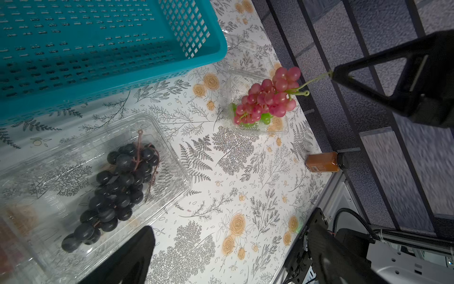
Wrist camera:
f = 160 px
- the teal basket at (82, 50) lateral side vs the fingertips: left
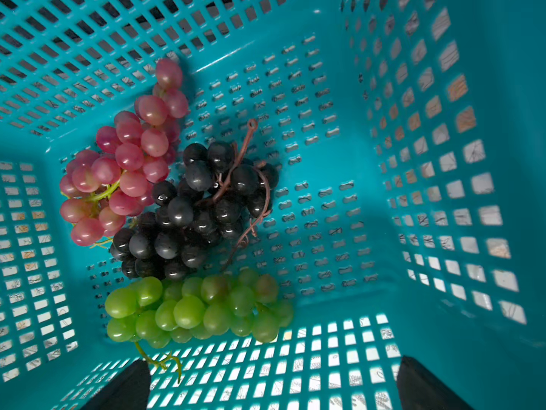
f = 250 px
- the teal basket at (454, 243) lateral side vs the fingertips: right
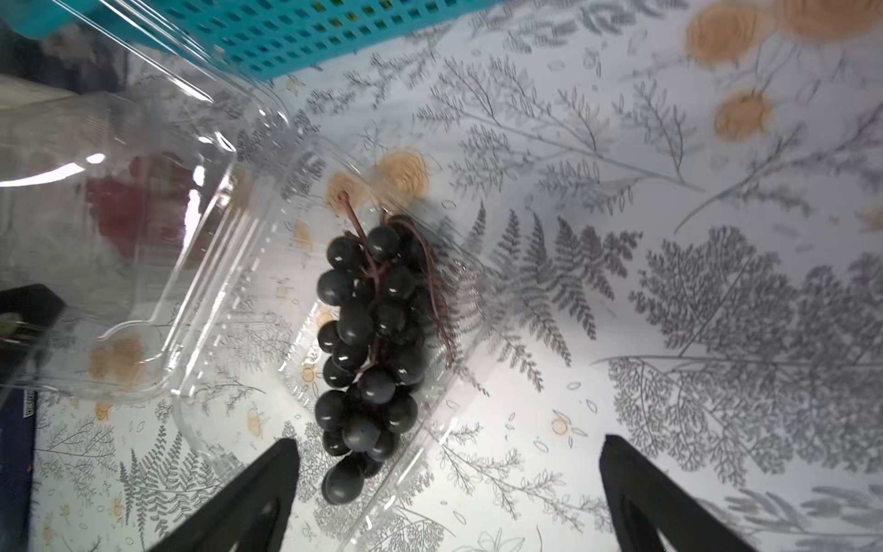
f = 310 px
- the teal basket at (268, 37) lateral side vs the fingertips: left
